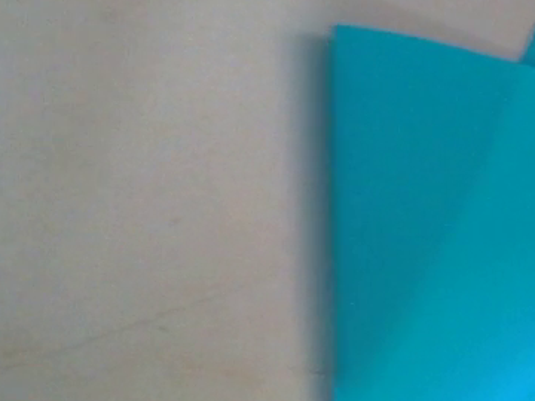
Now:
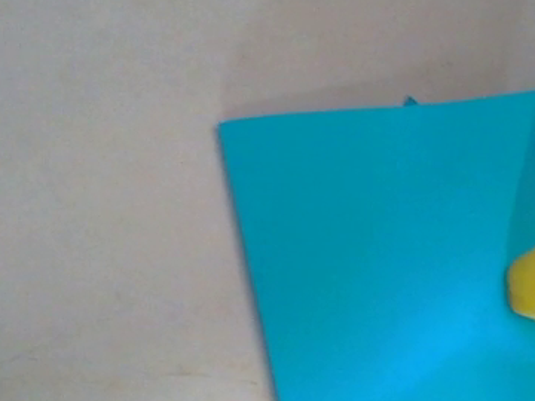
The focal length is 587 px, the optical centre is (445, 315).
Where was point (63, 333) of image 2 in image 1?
[224, 295]
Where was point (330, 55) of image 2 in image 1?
out of view
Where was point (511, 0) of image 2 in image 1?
out of view
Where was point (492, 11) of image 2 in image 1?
out of view
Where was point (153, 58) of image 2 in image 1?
out of view
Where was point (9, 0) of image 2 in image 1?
out of view
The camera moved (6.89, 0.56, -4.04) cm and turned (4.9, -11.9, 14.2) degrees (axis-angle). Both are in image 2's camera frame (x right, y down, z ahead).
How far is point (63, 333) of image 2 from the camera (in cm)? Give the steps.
In image 1: (224, 295)
Lens distortion: small
Corrected for the turn = (224, 295) rotated by (-4.9, 11.9, -14.2) degrees = (361, 382)
Disparity in x = 361 - 63 = 298 px
Pixels from centre = 361 - 445 = -84 px
Depth = (focal length · move right - pixels from centre · move ahead) / disparity = (587 · 6.89 - (-84) · (-4.04)) / 298 = (4044.43 - 339.36) / 298 = 3705.07 / 298 = 12.4 cm
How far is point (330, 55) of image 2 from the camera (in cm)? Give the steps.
In image 1: out of view, so can't triangulate
Estimated depth ≈ 17.1 cm
